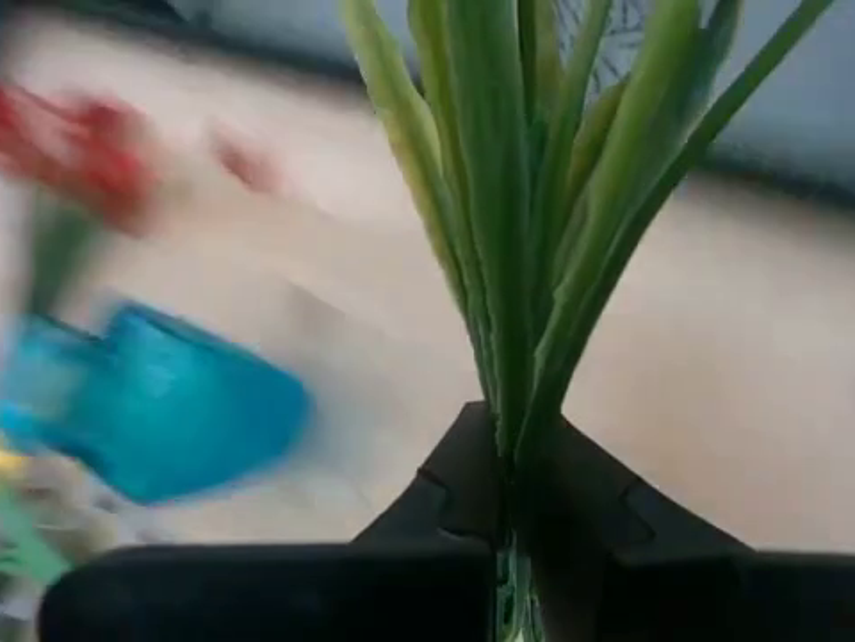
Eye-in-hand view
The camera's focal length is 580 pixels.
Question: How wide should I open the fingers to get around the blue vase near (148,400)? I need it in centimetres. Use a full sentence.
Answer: A gripper closing on the blue vase near (148,400) needs an opening of about 6.6 centimetres.

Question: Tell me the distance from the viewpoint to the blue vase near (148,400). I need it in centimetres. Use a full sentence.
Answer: The depth of the blue vase near (148,400) is 21.1 centimetres.

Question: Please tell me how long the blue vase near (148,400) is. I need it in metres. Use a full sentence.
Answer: The estimated length of the blue vase near (148,400) is 0.107 metres.

